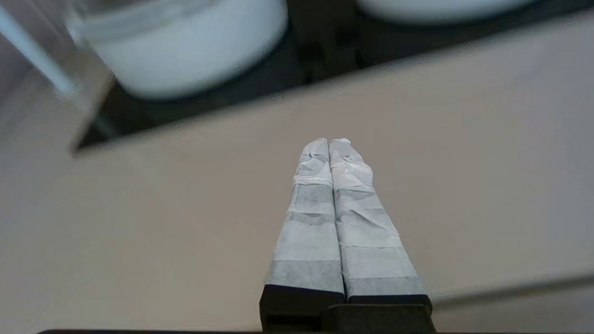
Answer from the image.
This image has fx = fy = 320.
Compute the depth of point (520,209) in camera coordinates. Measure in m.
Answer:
0.231 m or so.
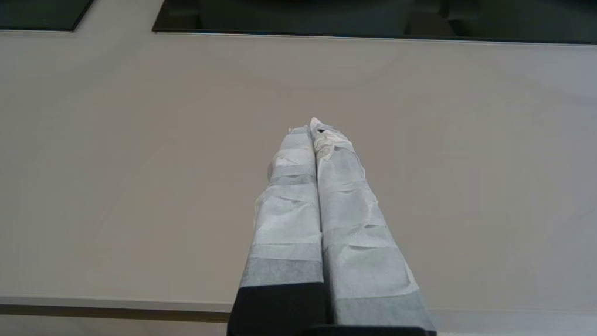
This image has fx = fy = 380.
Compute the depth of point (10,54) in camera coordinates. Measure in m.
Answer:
0.331 m or so.
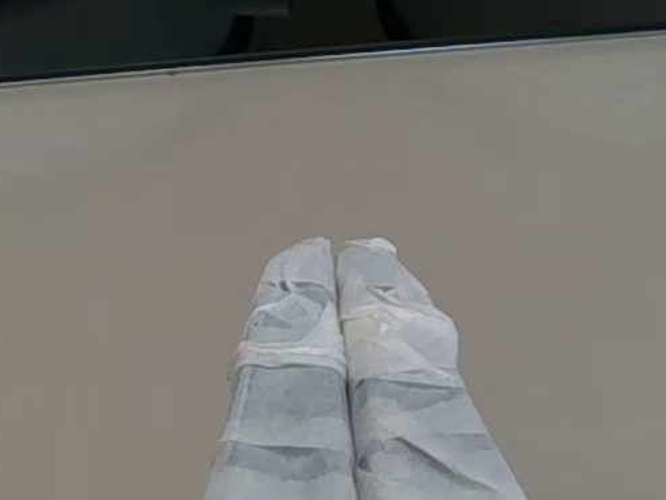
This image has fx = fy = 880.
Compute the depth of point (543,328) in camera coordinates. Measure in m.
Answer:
0.286 m or so.
